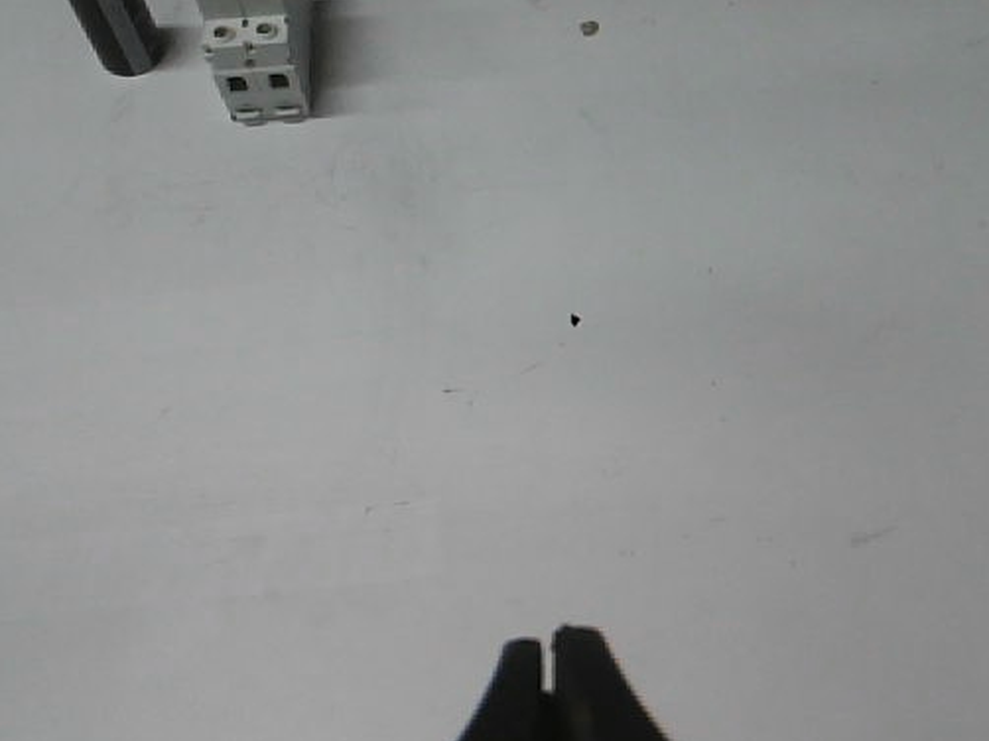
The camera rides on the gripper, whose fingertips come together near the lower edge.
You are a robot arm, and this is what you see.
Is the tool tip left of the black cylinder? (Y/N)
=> N
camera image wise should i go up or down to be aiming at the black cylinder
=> up
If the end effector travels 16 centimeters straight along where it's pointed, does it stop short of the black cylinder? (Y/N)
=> Y
